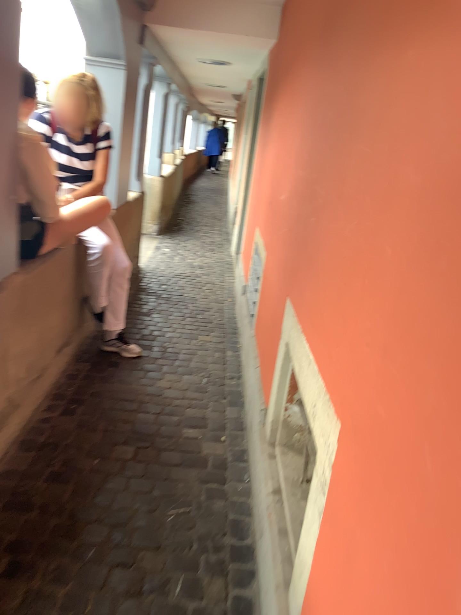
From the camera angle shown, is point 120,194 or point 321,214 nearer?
point 321,214

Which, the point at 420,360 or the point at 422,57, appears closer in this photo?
the point at 420,360

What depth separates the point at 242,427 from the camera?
2418 millimetres

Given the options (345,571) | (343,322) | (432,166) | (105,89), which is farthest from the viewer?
(105,89)

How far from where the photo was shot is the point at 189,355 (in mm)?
3166

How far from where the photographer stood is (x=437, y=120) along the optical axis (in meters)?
0.73

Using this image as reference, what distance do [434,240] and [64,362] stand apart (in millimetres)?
2363

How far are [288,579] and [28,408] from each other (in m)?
1.33

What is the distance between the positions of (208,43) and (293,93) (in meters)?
2.24

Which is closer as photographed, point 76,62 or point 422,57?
point 422,57

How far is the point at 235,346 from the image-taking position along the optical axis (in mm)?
3344

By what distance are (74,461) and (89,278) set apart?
3.81 ft

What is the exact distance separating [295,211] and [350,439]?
107 centimetres

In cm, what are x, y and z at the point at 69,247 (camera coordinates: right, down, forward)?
(-81, -27, 257)

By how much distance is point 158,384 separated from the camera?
9.06 ft

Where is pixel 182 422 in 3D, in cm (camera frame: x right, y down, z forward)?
(-22, 58, 242)

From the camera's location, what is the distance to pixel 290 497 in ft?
5.19

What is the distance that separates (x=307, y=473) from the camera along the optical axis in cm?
152

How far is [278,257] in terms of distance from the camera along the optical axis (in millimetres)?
2389

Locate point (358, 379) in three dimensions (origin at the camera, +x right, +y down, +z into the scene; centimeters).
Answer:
(23, 14, 93)

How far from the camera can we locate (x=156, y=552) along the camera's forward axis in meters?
1.65

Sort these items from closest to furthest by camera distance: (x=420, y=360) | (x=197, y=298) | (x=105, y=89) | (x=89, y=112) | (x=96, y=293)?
(x=420, y=360) < (x=89, y=112) < (x=96, y=293) < (x=105, y=89) < (x=197, y=298)

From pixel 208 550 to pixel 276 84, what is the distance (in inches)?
93.4
